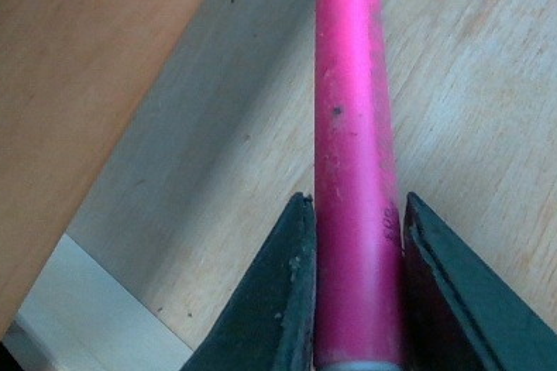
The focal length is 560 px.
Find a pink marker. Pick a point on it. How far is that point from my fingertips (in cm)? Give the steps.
Where the fingertips would meet: pixel (351, 209), depth ~ 10.2 cm
Pink marker: pixel (358, 340), depth ~ 8.2 cm
Forward = object depth - fingertip depth = 8.2 - 10.2 = -2.0 cm
Right of the fingertips ~ -0.1 cm
Down from the fingertips ~ 1.6 cm
Straight-line distance = sqrt(forward**2 + right**2 + down**2) = sqrt((-2.0)**2 + (-0.1)**2 + 1.6**2) = 2.6 cm
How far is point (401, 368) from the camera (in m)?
0.081
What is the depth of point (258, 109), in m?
0.275
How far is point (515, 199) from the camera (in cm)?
20.7
